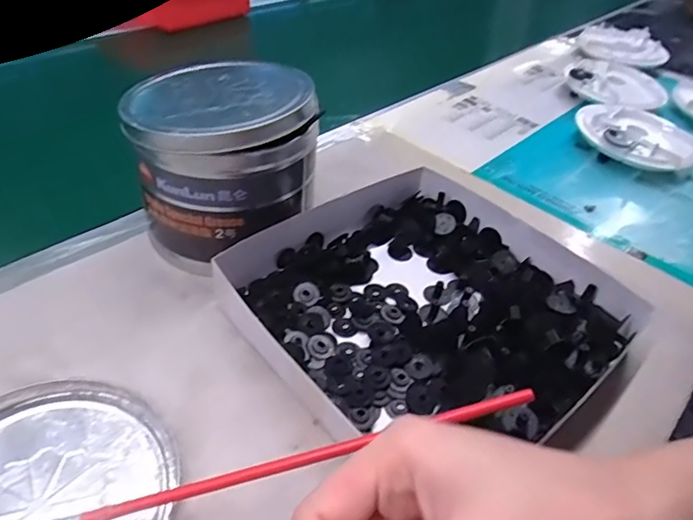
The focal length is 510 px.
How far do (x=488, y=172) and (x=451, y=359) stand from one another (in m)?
0.254

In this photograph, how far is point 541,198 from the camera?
477 mm

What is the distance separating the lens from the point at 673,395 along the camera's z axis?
31.5 cm

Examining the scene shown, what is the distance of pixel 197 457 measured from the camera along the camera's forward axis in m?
0.266

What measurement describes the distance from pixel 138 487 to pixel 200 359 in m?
0.079

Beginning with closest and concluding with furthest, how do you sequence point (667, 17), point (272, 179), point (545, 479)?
point (545, 479)
point (272, 179)
point (667, 17)

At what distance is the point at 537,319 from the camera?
0.331 metres

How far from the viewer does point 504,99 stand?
2.371 ft

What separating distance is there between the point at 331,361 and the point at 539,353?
0.419 feet

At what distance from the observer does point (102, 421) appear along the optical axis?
0.904 ft

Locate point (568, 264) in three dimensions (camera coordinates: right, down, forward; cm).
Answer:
(15.7, 0.3, 35.9)

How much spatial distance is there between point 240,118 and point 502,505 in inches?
10.01

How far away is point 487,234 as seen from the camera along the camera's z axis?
0.400 metres

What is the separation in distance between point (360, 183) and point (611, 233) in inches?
8.91

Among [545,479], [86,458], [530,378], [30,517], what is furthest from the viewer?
[530,378]

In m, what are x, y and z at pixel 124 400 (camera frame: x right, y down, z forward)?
(-0.123, 0.078, 0.282)

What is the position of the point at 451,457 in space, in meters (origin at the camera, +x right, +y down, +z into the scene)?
(0.031, 0.058, 0.148)

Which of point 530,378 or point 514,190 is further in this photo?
point 514,190

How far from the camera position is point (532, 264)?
1.244 ft

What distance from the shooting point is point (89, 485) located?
9.91 inches

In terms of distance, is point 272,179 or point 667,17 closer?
point 272,179

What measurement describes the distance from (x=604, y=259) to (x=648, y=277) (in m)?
0.036

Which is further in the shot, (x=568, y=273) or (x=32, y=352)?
(x=568, y=273)
